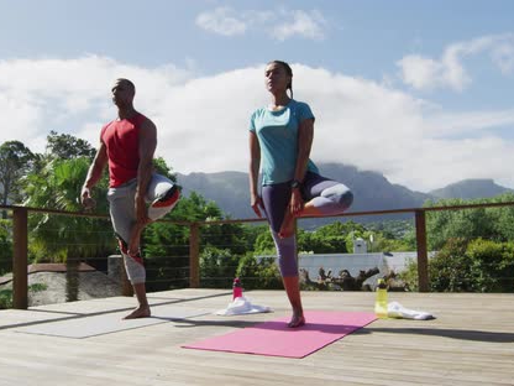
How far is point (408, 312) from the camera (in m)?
2.760
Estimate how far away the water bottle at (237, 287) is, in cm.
342.2
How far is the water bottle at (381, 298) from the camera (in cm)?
284.6
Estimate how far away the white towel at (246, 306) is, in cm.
320.1
